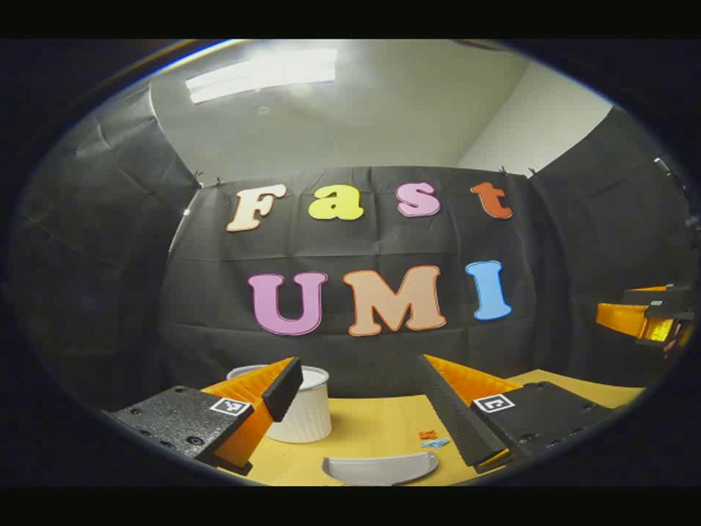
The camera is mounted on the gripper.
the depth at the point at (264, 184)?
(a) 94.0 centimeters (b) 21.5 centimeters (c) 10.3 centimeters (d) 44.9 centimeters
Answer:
(a)
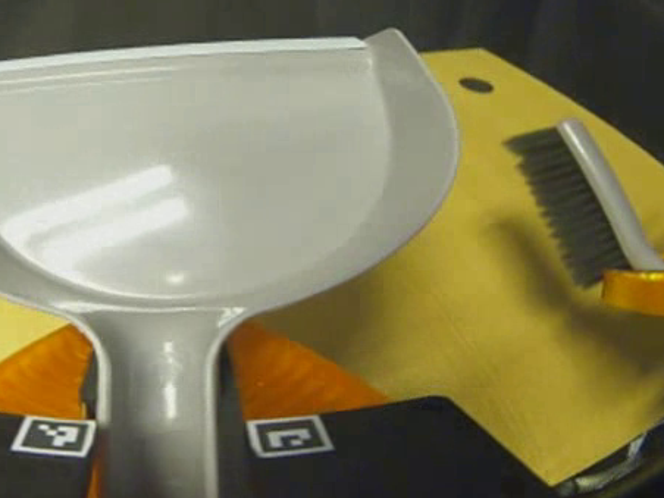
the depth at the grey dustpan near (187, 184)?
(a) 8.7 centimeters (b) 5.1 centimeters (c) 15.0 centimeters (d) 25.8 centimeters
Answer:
(c)
